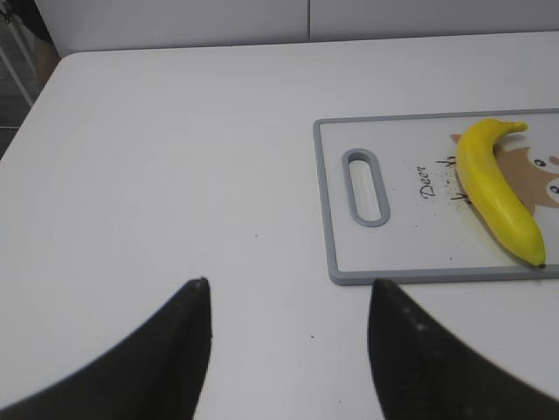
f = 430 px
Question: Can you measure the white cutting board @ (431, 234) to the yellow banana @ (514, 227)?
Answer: 7.1 centimeters

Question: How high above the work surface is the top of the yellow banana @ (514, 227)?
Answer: 3.8 centimeters

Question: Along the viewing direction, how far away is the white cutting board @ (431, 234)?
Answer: 41.8 centimeters

